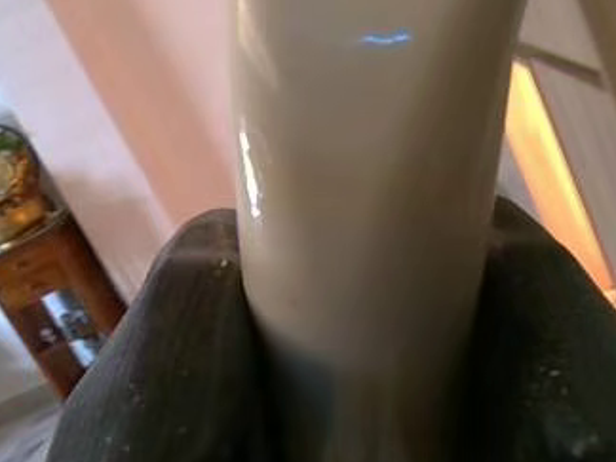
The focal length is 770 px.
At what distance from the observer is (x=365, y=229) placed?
0.059 meters

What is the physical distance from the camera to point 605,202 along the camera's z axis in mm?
1182

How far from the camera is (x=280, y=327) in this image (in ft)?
0.212

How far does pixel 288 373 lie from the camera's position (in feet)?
0.218

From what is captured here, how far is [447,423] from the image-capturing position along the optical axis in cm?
7.2

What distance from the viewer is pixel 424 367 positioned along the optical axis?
0.066 metres

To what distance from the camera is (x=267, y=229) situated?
62 mm

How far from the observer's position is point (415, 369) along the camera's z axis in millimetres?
66

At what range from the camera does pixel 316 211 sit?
0.060 m
